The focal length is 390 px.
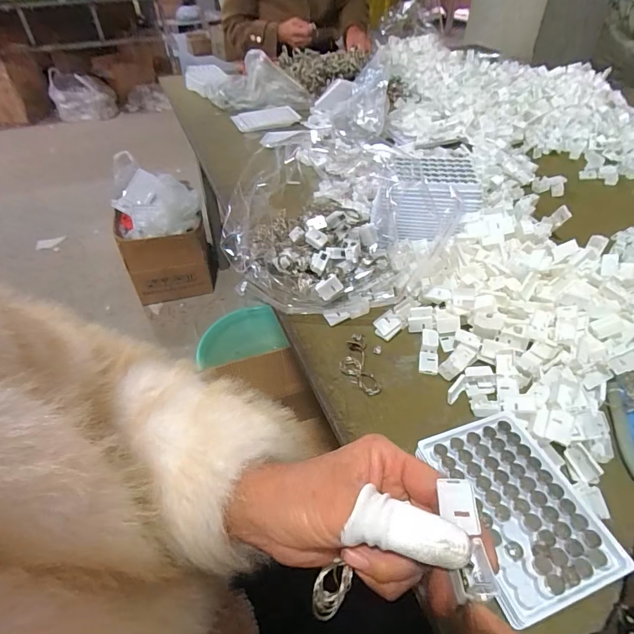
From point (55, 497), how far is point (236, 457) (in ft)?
0.305

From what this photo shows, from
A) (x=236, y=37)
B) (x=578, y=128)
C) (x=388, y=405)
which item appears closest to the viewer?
(x=388, y=405)

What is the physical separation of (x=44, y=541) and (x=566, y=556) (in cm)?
31.1

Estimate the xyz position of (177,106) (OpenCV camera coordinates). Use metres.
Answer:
(-0.386, -0.583, 1.093)

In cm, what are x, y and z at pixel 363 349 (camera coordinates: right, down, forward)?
(5.1, 3.5, 42.8)

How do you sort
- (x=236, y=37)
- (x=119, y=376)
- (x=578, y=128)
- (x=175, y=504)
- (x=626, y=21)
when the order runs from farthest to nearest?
(x=626, y=21) → (x=236, y=37) → (x=578, y=128) → (x=119, y=376) → (x=175, y=504)

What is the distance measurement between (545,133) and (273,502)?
929mm

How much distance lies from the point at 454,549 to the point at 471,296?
29.3 cm

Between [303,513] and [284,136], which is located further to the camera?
[284,136]

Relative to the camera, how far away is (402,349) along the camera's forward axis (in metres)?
0.433

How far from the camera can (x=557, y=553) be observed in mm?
270

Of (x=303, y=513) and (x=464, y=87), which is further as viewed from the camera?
(x=464, y=87)

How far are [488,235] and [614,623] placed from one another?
0.368 meters

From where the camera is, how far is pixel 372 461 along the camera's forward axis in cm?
23.0

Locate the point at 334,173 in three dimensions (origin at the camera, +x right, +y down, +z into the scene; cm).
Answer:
(3.3, -27.7, 76.2)

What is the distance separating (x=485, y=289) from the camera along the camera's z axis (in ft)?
1.392

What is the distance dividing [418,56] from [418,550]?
1.317 meters

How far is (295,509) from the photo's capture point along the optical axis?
214mm

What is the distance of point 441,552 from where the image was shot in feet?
0.618

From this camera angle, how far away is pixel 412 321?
17.31 inches

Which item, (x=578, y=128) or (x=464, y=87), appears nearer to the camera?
(x=578, y=128)

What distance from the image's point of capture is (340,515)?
0.203 metres

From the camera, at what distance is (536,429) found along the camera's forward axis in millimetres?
338
